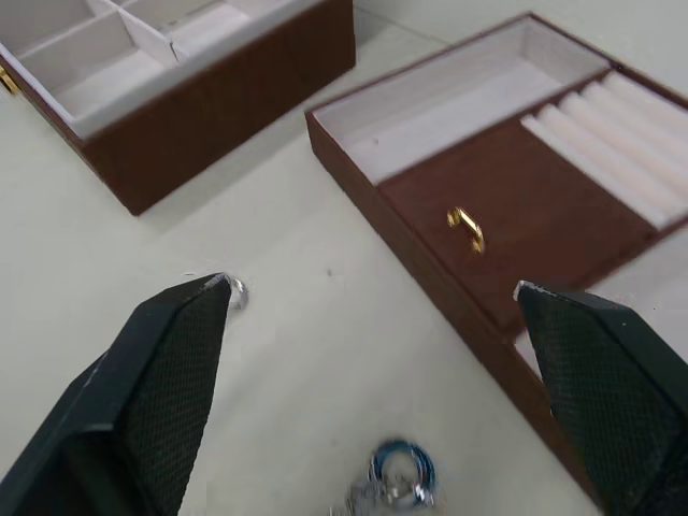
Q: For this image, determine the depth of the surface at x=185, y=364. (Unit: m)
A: 0.073 metres
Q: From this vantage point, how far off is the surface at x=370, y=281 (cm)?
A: 19.3 centimetres
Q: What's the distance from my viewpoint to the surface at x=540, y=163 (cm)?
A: 18.6 centimetres
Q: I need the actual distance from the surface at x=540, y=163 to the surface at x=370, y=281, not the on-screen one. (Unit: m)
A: 0.092 metres
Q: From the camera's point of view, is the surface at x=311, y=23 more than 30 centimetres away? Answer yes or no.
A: no
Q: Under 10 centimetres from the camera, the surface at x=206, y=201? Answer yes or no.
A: no
